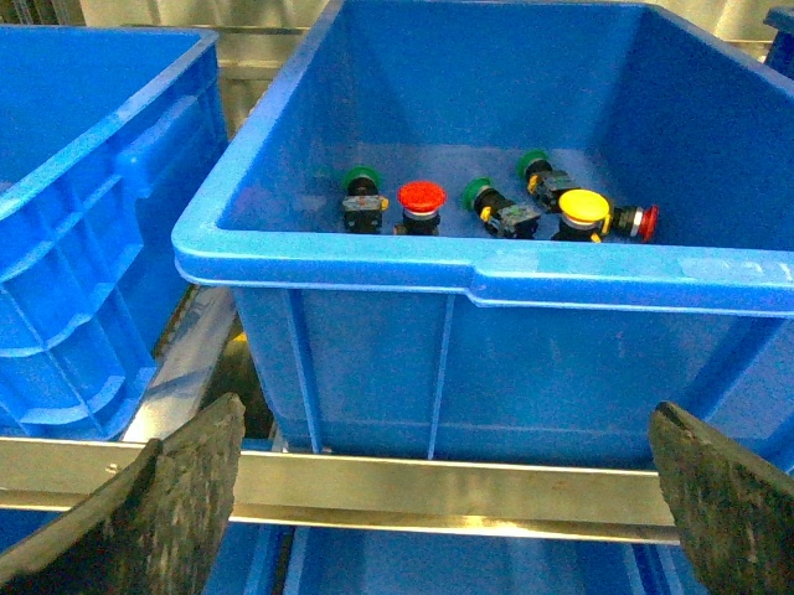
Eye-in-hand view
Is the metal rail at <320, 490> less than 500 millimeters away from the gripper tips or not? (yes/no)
yes

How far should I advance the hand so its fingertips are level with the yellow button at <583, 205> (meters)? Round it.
about 0.31 meters

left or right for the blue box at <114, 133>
left

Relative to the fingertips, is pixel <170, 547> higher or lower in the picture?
lower

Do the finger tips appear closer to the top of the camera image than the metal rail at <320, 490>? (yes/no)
yes

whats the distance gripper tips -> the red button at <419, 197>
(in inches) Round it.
about 13 inches

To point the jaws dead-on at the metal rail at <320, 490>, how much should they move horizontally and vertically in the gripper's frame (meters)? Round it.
0.05 meters left, then 0.17 meters down

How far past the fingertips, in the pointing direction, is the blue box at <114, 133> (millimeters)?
about 209 millimeters

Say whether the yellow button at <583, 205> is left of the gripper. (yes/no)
no

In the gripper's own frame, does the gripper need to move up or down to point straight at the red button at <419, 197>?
down

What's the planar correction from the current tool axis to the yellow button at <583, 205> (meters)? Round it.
0.14 meters right, then 0.06 meters down

